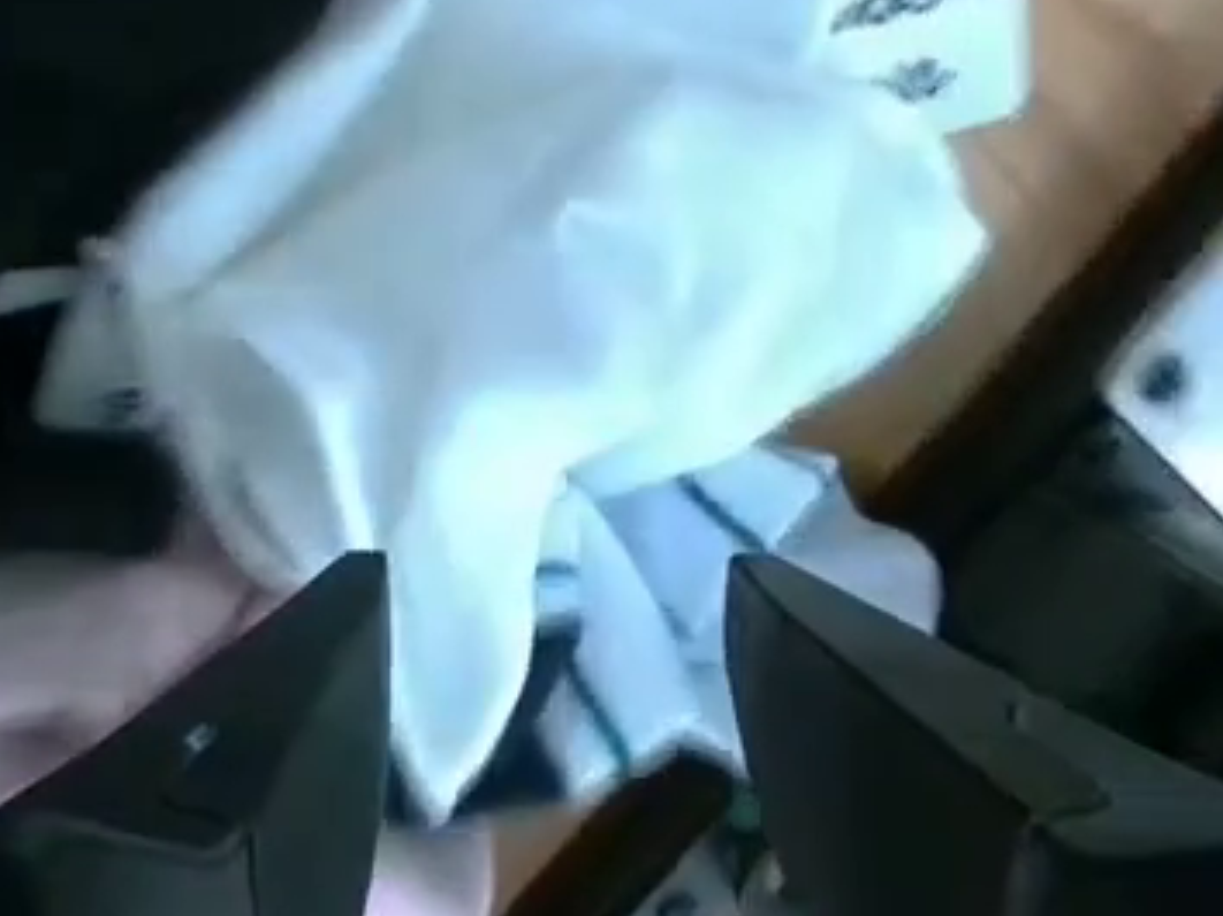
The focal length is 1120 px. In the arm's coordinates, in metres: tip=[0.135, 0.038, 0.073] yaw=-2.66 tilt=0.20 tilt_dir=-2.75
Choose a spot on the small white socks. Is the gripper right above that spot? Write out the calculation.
Small white socks: pixel (526, 236)
Spot straight below the gripper: (495, 434)
Offset right in the image ≈ 0.007 m
Offset up in the image ≈ 0.024 m
Image right, in the arm's axes = (cos(yaw), sin(yaw)) = (cos(-2.66), sin(-2.66)) = (-0.886, -0.463)
Image up, in the arm's axes = (-sin(yaw), cos(yaw)) = (0.463, -0.886)
Move = offset right · image right + offset up · image up = 0.007 · (-0.886, -0.463) + 0.024 · (0.463, -0.886) = (0.005, -0.025) m
Goal = tip + move = (0.135, 0.038) + (0.005, -0.025) = (0.140, 0.013) m
Length of the move = √(0.005² + (-0.025)²) = 0.025 m
Lined up (within 0.02 m)? 0.025 ≥ 0.02, so no
